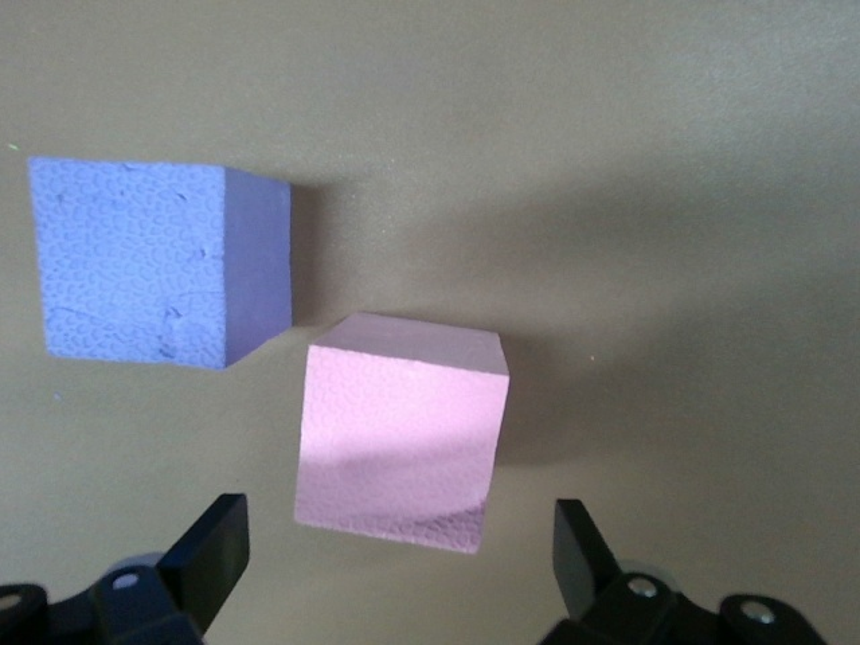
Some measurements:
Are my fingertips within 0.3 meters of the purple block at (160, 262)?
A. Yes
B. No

A.

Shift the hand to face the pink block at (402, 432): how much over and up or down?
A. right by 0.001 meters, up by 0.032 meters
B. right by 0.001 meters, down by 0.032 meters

A.

